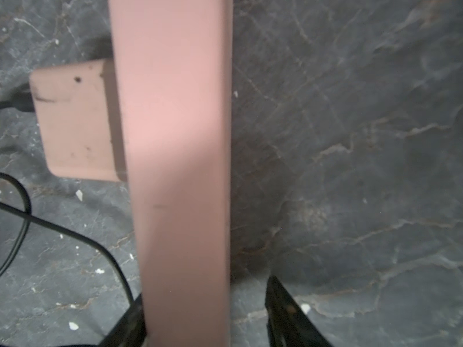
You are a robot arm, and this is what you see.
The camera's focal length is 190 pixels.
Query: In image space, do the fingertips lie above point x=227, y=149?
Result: No.
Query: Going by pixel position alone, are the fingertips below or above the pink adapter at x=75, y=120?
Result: In the photo, the fingertips are below the pink adapter at x=75, y=120.
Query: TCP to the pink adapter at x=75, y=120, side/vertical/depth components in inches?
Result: The move is 2 inches left, 3 inches up and 0 inches forward.
